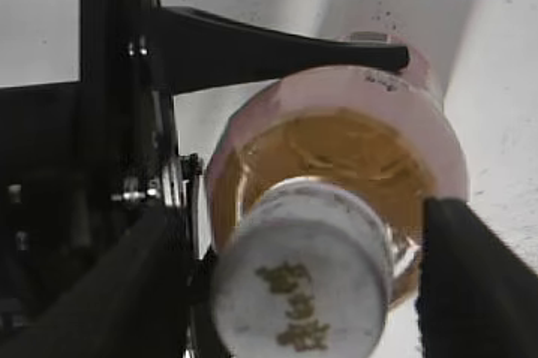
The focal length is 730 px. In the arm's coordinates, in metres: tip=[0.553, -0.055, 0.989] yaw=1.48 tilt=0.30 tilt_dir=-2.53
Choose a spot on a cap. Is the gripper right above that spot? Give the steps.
Cap: pixel (301, 289)
Spot straight below the gripper: (305, 256)
Error right in the image ≈ 0.000 m
Error up in the image ≈ -0.004 m
Image right, in the arm's axes = (cos(yaw), sin(yaw)) = (cos(1.48), sin(1.48)) = (0.091, 0.996)
Image up, in the arm's axes = (-sin(yaw), cos(yaw)) = (-0.996, 0.091)
Move = error right × image right + error up × image up = 0.000 × (0.091, 0.996) + (-0.004) × (-0.996, 0.091) = (0.004, 0.000) m
Goal = tip + move = (0.553, -0.055) + (0.004, 0.000) = (0.557, -0.055) m
Distance to move = √(0.004² + 0.000²) = 0.004 m
Lined up (within 0.02 m)? 0.004 < 0.02, so yes
